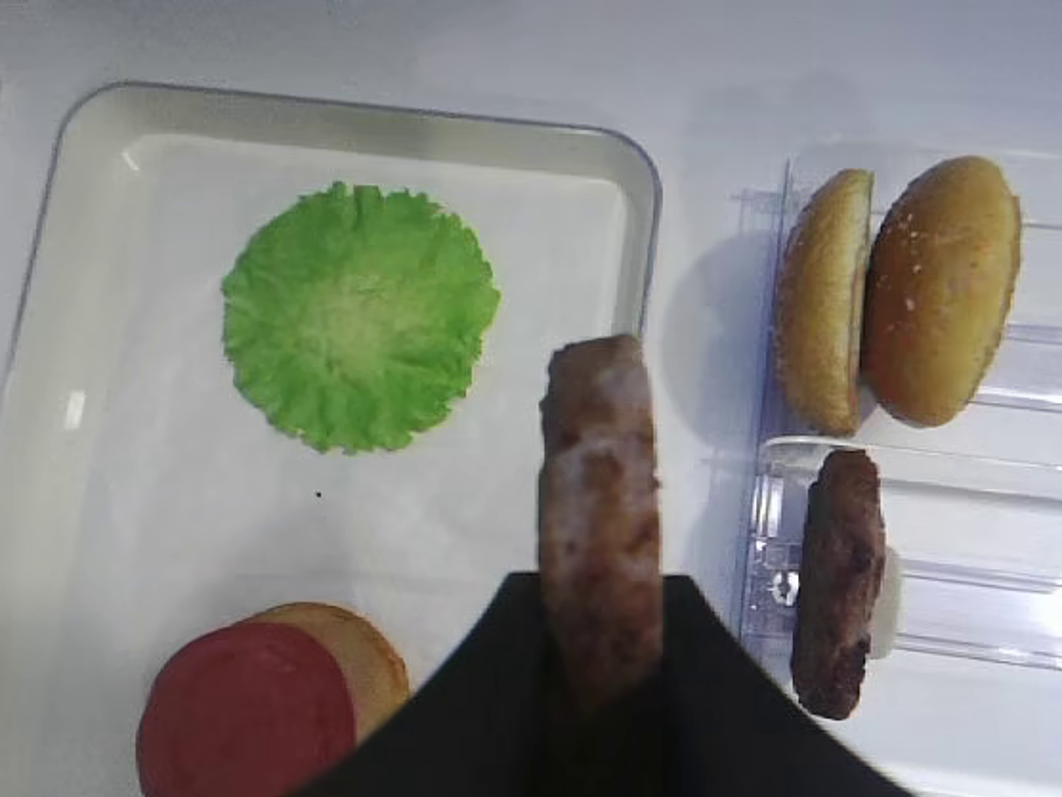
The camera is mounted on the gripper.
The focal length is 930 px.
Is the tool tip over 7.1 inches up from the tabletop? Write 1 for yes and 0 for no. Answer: 1
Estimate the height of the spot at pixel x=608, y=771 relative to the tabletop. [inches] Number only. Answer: 11.1
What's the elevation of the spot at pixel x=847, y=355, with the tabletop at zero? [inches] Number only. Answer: 3.6
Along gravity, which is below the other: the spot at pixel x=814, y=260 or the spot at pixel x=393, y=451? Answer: spot at pixel x=393, y=451
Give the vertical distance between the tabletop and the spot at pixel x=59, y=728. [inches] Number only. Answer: 0.0
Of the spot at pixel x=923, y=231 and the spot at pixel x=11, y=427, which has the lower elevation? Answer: spot at pixel x=11, y=427
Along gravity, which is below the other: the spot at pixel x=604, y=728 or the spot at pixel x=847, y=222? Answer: spot at pixel x=847, y=222
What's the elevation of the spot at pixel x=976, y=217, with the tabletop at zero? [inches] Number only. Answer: 3.9
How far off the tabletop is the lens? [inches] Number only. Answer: 15.1
